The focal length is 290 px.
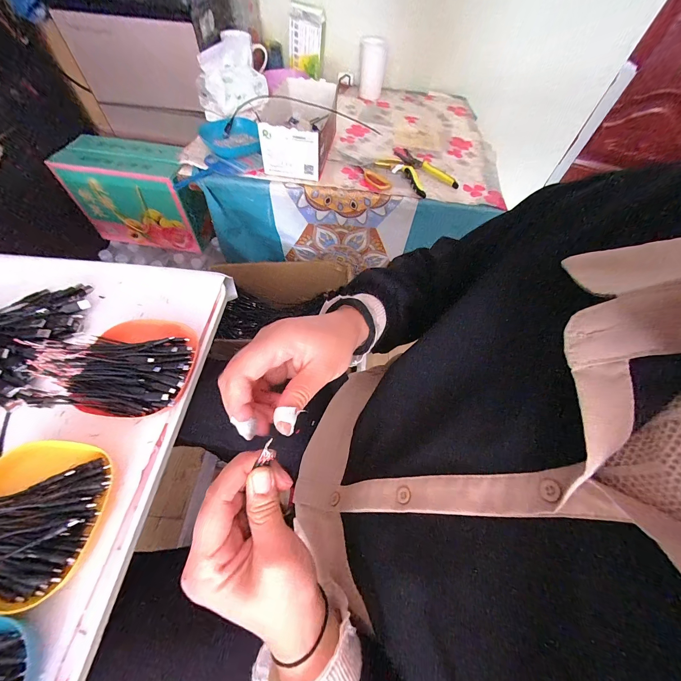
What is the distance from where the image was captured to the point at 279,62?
0.854 m

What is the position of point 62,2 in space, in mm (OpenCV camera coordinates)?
(-559, -681, 580)

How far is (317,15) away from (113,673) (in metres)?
1.280

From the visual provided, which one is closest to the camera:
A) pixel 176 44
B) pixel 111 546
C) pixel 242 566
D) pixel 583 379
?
pixel 583 379

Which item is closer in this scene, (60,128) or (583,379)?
(583,379)

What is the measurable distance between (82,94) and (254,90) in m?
0.443

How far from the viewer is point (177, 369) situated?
1.223 feet

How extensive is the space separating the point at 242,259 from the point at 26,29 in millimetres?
635

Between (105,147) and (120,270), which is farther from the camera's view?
(105,147)

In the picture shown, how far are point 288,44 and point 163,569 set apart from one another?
121.4cm

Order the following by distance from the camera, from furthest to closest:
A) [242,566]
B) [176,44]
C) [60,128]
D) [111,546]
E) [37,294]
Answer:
[60,128]
[176,44]
[37,294]
[111,546]
[242,566]

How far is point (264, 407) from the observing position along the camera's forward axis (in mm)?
228

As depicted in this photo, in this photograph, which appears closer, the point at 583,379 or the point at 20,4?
the point at 583,379

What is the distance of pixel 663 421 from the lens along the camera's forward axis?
0.139 meters

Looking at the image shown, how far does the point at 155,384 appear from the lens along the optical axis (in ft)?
1.153

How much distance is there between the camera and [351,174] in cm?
65.4

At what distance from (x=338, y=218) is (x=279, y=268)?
0.236 metres

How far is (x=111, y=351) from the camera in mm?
374

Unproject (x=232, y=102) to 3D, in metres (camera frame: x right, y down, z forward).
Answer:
(-0.260, -0.572, 0.692)

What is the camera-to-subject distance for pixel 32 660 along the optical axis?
0.241 m

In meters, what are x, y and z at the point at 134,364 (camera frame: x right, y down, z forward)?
(-0.261, 0.031, 0.367)

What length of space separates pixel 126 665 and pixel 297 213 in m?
0.749

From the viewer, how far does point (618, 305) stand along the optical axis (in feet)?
0.443
